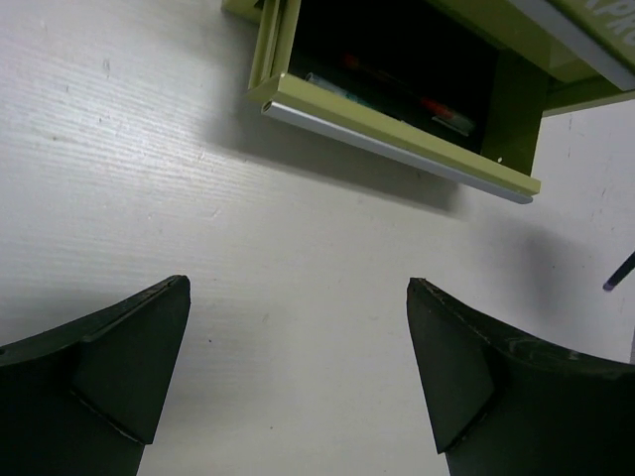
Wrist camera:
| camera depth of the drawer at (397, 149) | 24 cm. |
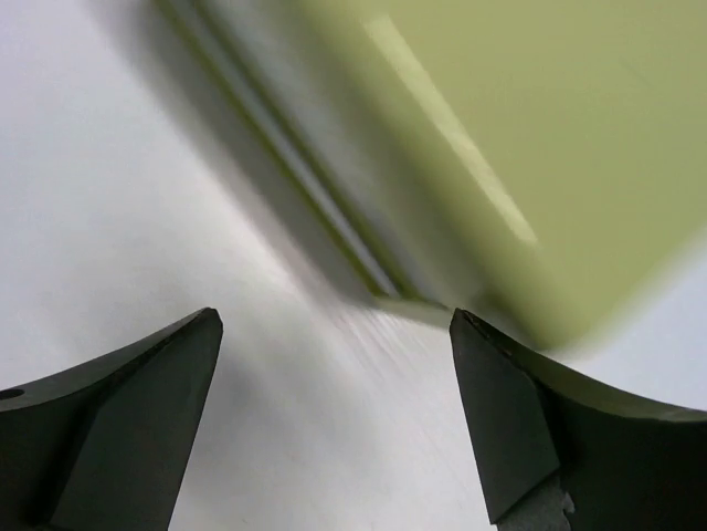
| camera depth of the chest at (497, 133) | 11 cm. |
